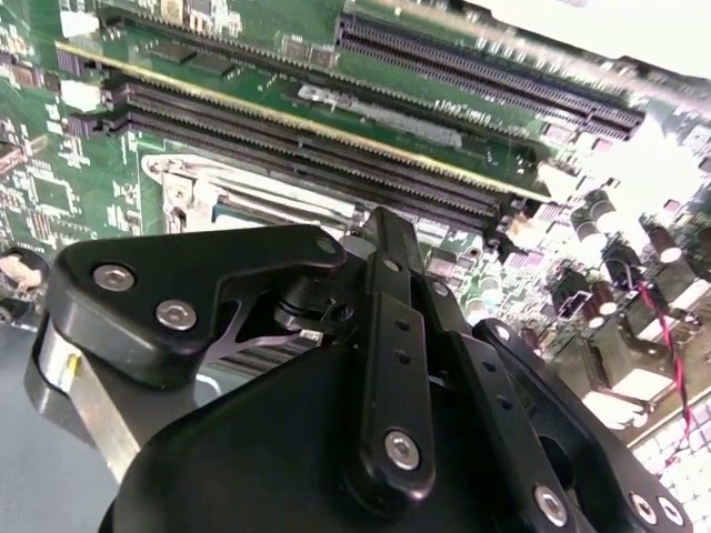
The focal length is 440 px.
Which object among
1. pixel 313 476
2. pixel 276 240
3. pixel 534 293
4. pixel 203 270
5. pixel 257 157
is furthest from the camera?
pixel 534 293

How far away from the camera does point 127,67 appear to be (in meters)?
0.110

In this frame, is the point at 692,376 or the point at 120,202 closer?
the point at 692,376

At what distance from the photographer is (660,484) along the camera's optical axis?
85 mm

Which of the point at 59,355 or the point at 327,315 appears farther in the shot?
the point at 327,315

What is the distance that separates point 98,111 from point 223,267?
9.4 cm

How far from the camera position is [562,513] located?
6.4 centimetres

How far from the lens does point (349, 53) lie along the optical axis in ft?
0.429

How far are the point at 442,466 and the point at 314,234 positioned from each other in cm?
6.4

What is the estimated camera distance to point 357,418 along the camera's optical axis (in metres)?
0.066

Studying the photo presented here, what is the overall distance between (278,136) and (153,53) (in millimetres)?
43

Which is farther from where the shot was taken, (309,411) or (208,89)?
(208,89)

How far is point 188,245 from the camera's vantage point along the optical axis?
3.45 inches

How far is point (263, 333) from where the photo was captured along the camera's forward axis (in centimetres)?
10.2

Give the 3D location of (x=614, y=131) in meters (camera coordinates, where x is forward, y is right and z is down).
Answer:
(0.124, 0.074, -0.038)

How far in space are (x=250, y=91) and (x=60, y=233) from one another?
13.5 centimetres

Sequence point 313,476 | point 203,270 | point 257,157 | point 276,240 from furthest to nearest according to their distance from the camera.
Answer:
1. point 257,157
2. point 276,240
3. point 203,270
4. point 313,476

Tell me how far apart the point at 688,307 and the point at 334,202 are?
5.11 inches

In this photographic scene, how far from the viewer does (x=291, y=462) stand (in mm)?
62

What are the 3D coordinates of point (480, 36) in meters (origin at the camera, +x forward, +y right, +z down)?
(0.122, 0.035, -0.064)

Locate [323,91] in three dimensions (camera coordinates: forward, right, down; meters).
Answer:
(0.127, -0.009, -0.050)

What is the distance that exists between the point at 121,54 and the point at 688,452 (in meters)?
0.214

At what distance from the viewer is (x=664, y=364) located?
161 mm
